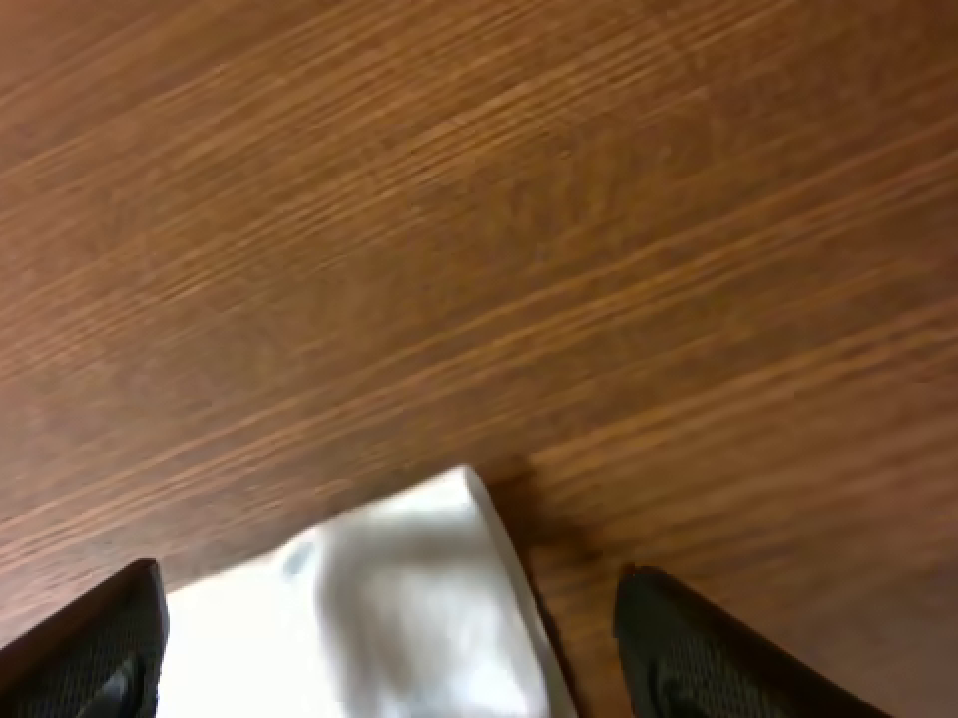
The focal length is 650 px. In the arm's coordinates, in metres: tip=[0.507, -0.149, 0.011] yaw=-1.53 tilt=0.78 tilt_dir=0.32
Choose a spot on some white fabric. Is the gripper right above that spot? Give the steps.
White fabric: at (374, 625)
Where the gripper would land: (433, 590)
Error right in the image: about -0.011 m
Error up in the image: about -0.007 m
Image right, in the arm's axes = (cos(yaw), sin(yaw)) = (cos(-1.53), sin(-1.53)) = (0.041, -0.999)
Image up, in the arm's axes = (-sin(yaw), cos(yaw)) = (0.999, 0.041)
Move = error right * image right + error up * image up = -0.011 * (0.041, -0.999) + (-0.007) * (0.999, 0.041) = (-0.007, 0.011) m
New position = tip + move = (0.507, -0.149) + (-0.007, 0.011) = (0.500, -0.138) m
Length of the move = sqrt((-0.007)^2 + 0.011^2) = 0.013 m
Lined up (within 0.02 m)? 0.013 < 0.02, so yes
